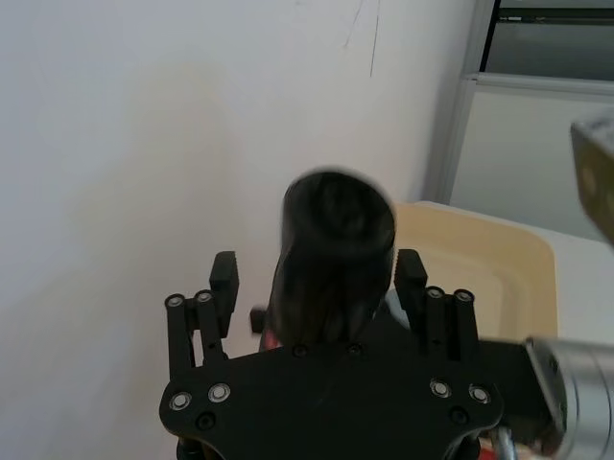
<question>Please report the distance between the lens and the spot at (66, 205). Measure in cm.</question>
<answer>16.3 cm</answer>
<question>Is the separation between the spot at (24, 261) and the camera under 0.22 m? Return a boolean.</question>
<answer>true</answer>
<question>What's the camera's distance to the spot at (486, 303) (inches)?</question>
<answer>22.1 in</answer>
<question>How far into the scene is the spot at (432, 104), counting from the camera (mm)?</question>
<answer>777 mm</answer>
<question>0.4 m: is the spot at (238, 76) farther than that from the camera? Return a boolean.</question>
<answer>false</answer>
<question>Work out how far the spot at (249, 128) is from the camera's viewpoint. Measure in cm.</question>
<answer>26.0 cm</answer>
